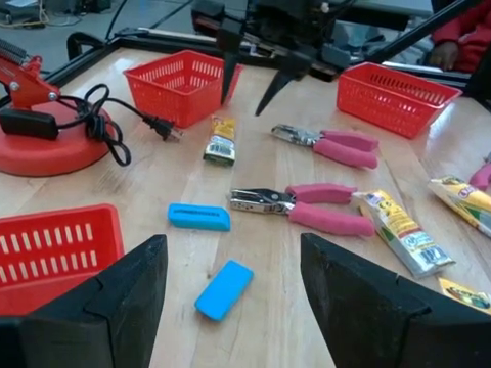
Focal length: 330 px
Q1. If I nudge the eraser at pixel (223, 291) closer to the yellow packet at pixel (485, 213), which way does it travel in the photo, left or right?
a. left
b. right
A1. b

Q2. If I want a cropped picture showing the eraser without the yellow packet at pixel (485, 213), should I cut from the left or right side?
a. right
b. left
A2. a

